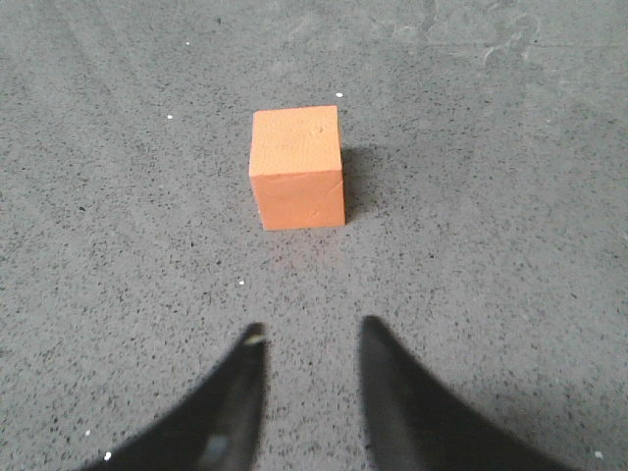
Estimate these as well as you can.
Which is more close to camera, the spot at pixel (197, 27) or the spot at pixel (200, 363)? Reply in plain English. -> Closer: the spot at pixel (200, 363)
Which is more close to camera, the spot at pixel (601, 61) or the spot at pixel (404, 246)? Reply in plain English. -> Closer: the spot at pixel (404, 246)
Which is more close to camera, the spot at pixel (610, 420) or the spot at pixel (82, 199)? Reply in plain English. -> Closer: the spot at pixel (610, 420)
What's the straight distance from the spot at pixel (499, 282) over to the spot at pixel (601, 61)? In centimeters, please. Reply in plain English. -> That's roughly 26 cm.
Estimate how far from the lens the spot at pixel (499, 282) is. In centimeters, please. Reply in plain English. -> Roughly 32 cm.
